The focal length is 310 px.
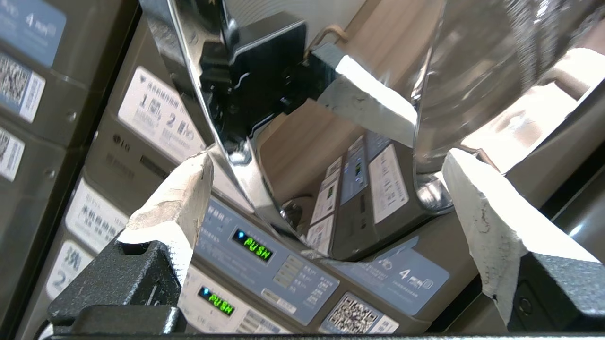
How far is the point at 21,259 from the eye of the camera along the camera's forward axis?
2.141 ft

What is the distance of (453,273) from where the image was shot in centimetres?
44.9

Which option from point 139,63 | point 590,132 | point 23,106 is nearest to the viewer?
point 590,132

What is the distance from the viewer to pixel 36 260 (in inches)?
26.25

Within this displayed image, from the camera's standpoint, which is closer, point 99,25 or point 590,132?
point 590,132

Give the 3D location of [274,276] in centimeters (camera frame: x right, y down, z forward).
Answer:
(-4.8, 17.0, 49.2)

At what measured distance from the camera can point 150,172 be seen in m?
0.502

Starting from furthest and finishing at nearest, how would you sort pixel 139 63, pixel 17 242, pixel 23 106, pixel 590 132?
pixel 17 242
pixel 23 106
pixel 139 63
pixel 590 132

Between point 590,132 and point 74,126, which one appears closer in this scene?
point 590,132

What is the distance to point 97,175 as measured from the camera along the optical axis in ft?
1.745

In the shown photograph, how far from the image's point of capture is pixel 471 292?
0.478 metres

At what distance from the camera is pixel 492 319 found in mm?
447

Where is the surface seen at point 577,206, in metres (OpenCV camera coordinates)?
(0.367, 0.049, 0.407)

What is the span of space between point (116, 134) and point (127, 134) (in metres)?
0.022

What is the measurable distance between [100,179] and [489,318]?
2.189ft

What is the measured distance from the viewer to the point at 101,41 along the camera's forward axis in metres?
0.514

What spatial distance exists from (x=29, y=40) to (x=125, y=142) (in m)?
0.237

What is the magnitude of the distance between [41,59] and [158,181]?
292 mm

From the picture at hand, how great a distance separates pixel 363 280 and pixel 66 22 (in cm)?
62.9

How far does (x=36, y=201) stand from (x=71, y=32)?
1.119 ft

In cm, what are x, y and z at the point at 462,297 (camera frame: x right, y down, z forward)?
(25.1, 20.2, 48.2)

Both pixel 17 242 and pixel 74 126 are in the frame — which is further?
pixel 17 242

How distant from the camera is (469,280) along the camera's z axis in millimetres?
461
